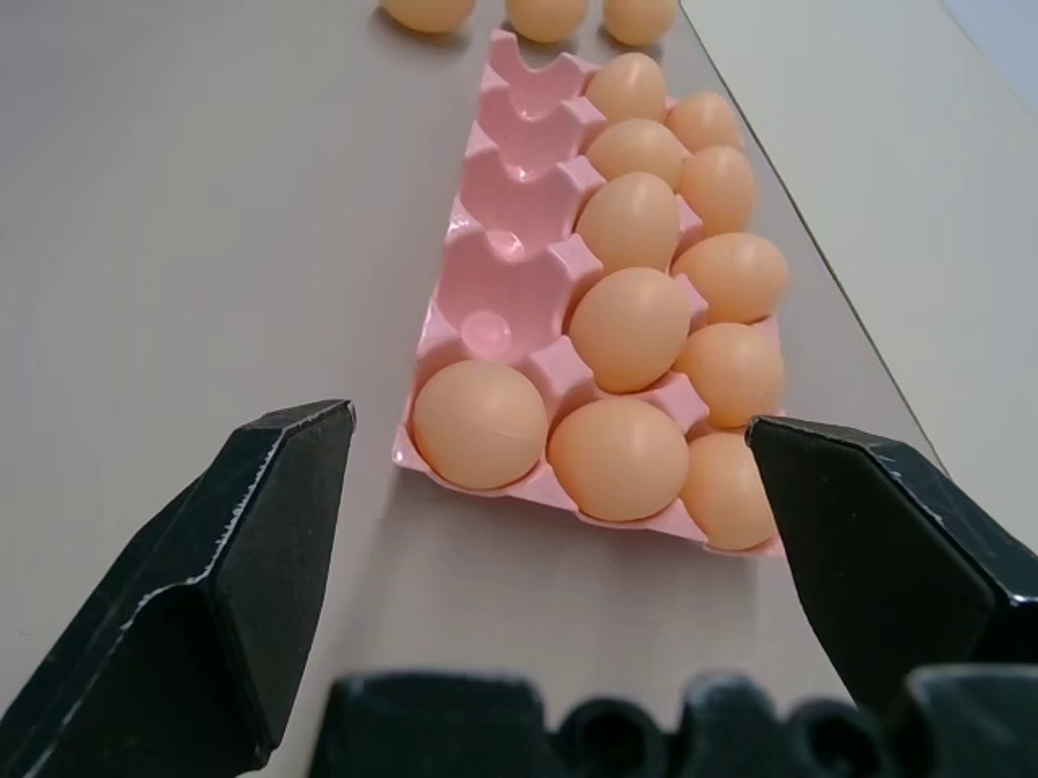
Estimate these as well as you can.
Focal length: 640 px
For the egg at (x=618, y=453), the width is four centimetres.
